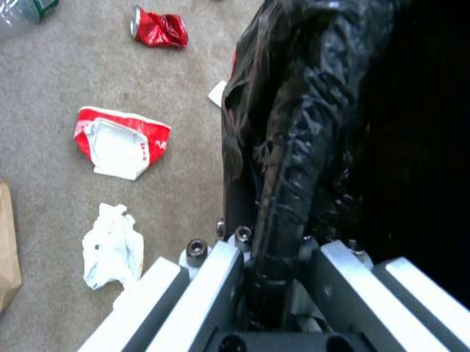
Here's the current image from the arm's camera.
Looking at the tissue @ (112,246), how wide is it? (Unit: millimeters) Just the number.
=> 91
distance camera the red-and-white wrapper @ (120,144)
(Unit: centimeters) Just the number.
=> 41.4
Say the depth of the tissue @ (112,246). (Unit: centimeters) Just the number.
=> 37.0
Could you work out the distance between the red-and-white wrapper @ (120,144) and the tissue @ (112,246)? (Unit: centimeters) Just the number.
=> 13.1
